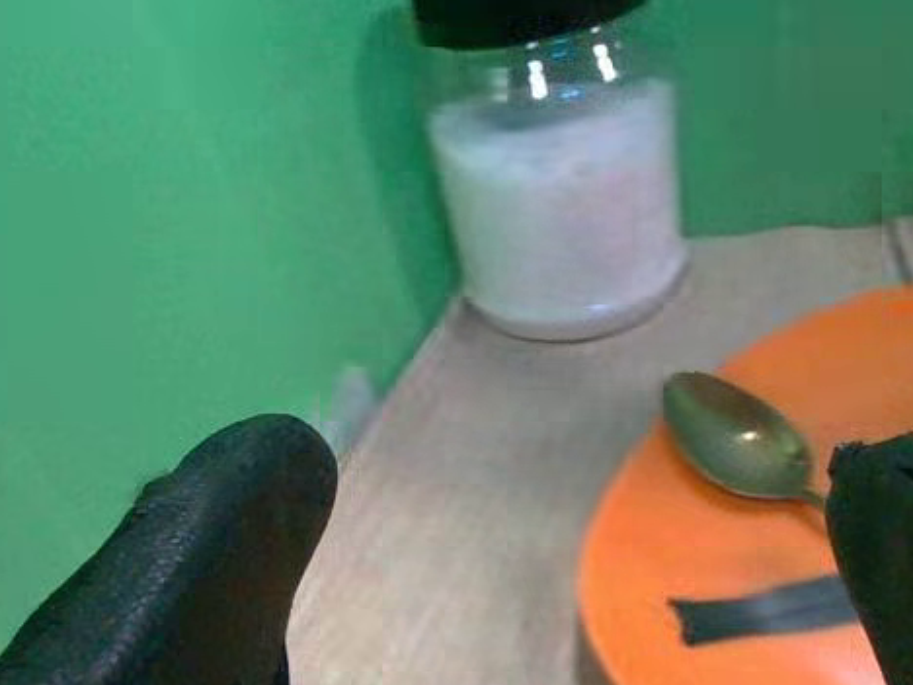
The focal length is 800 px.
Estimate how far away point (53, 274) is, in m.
0.217
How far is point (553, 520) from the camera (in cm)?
29.0
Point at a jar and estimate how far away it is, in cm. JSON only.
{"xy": [549, 92], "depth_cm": 31.7}
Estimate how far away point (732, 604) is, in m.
0.243
